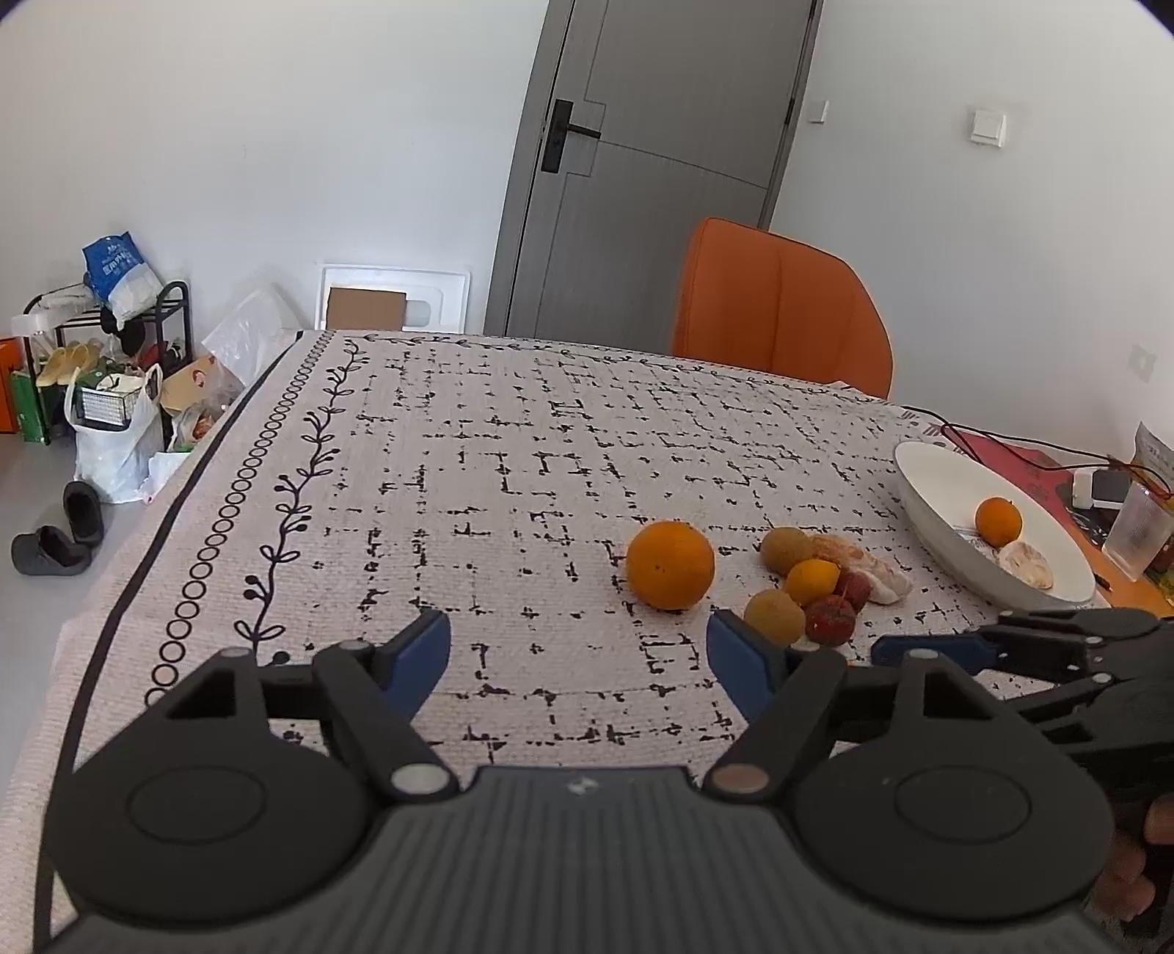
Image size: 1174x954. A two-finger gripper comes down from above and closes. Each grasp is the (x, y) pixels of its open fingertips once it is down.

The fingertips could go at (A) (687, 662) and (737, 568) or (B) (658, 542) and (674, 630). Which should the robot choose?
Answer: B

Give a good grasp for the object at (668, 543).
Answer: [[586, 579], [734, 585]]

